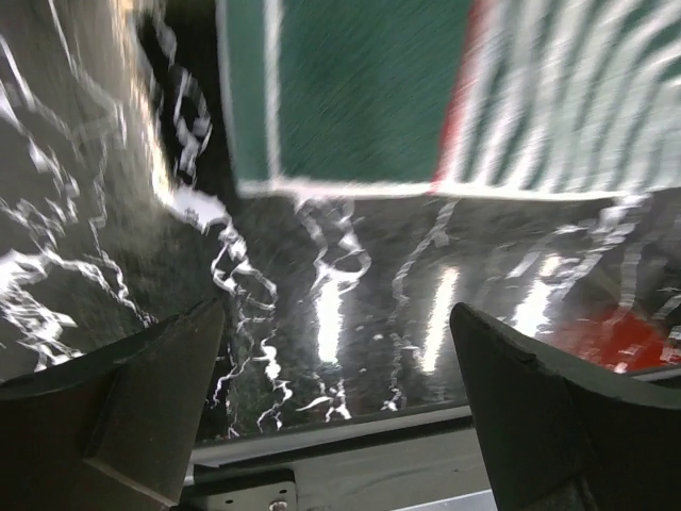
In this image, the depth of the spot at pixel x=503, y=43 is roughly 157 mm.
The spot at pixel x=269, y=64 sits 145 mm from the camera.
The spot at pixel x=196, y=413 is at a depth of 122 mm.
